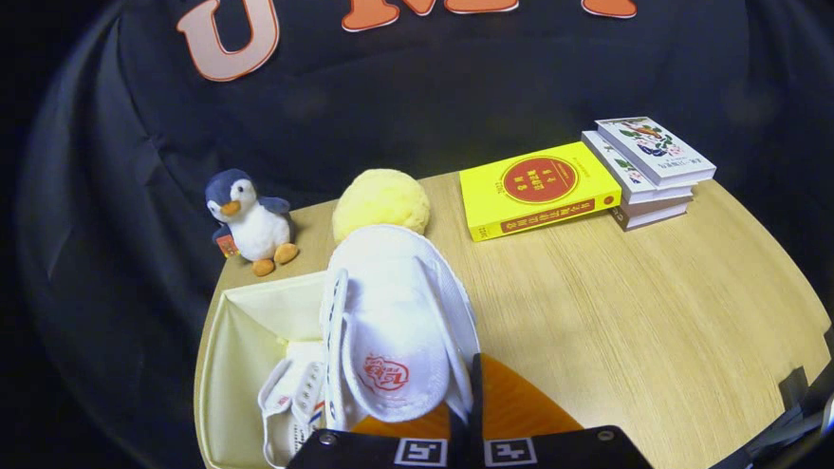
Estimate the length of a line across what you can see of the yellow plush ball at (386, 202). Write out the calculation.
Real span ≈ 14.6 cm
Endpoints: (335, 208), (427, 198)
Apparent span = √((427 − 335)² + (208 − 198)²) = 93 px
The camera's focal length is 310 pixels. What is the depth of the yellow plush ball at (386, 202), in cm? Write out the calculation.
Distance = focal length × real span / apparent span = 310 × 14.6 / 93 = 48.7 cm
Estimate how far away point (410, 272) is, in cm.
15.0
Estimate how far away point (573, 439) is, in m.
0.064
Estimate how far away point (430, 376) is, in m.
0.114
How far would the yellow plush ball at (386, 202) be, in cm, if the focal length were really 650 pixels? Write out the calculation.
Distance = focal length × real span / apparent span = 650 × 14.6 / 93 = 102.0 cm
